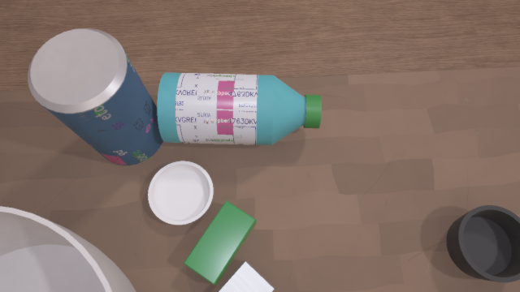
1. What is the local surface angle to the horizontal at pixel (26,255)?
about 0 deg
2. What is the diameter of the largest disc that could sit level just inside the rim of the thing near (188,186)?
about 5 cm
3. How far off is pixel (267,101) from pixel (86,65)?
about 14 cm
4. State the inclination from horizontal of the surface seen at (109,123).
about 90 deg
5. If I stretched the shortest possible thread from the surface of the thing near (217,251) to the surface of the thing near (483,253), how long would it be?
about 16 cm
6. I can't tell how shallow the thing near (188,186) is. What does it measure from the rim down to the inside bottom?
about 1 cm
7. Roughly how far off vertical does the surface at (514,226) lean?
about 5 deg
